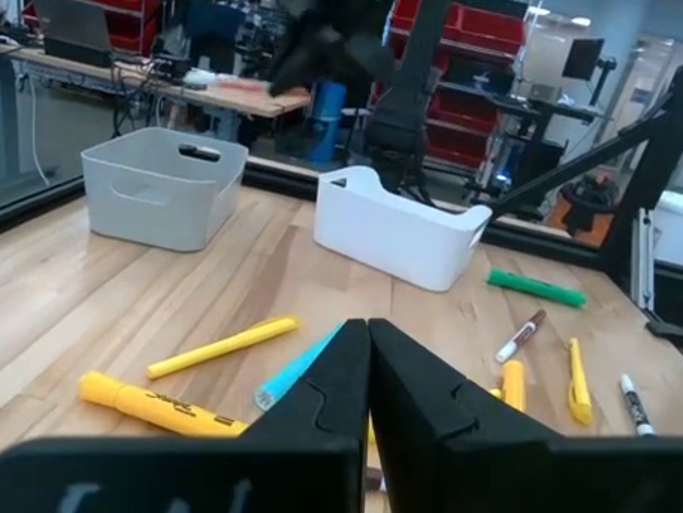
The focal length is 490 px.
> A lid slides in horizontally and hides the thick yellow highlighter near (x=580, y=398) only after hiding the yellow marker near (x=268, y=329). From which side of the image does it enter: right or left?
left
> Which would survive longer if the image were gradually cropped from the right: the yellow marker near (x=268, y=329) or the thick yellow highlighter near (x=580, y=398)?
the yellow marker
